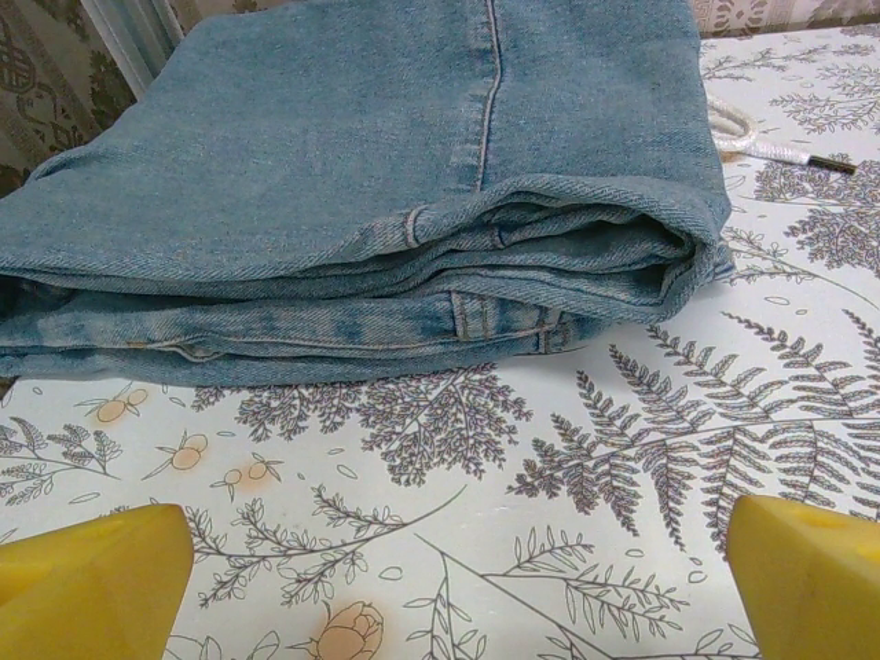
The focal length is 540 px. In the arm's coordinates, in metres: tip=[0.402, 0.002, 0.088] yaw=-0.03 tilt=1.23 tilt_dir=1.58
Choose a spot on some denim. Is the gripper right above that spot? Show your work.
Denim: at (349, 189)
Spot straight below the gripper: (488, 640)
Offset right in the image ~ -0.046 m
Offset up in the image ~ 0.167 m
Image right, in the arm's axes = (cos(yaw), sin(yaw)) = (cos(-0.03), sin(-0.03)) = (1.000, -0.030)
Image up, in the arm's axes = (-sin(yaw), cos(yaw)) = (0.030, 1.000)
Move = offset right * image right + offset up * image up = -0.046 * (1.000, -0.030) + 0.167 * (0.030, 1.000) = (-0.041, 0.168) m
Goal = tip + move = (0.402, 0.002) + (-0.041, 0.168) = (0.361, 0.170) m
Length of the move = sqrt((-0.041)**2 + 0.168**2) = 0.173 m
Lined up (within 0.02 m)? 0.173 >= 0.02, so no
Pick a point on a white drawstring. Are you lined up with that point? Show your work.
White drawstring: at (734, 129)
Spot straight below the gripper: (488, 640)
Offset right in the image ~ 0.149 m
Offset up in the image ~ 0.237 m
Image right, in the arm's axes = (cos(yaw), sin(yaw)) = (cos(-0.03), sin(-0.03)) = (1.000, -0.030)
Image up, in the arm's axes = (-sin(yaw), cos(yaw)) = (0.030, 1.000)
Move = offset right * image right + offset up * image up = 0.149 * (1.000, -0.030) + 0.237 * (0.030, 1.000) = (0.156, 0.233) m
Goal = tip + move = (0.402, 0.002) + (0.156, 0.233) = (0.558, 0.235) m
Length of the move = sqrt(0.156**2 + 0.233**2) = 0.280 m
Lined up (within 0.02 m)? 0.280 >= 0.02, so no
